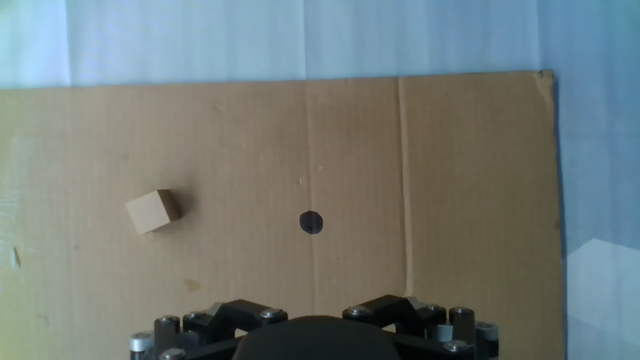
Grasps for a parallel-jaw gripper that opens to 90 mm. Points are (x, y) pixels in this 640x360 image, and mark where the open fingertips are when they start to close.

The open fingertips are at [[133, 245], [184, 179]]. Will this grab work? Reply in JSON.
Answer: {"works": true}

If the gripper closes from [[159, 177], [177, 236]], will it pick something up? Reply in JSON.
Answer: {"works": true}

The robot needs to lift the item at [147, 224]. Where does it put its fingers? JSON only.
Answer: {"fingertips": [[130, 222], [185, 199]]}

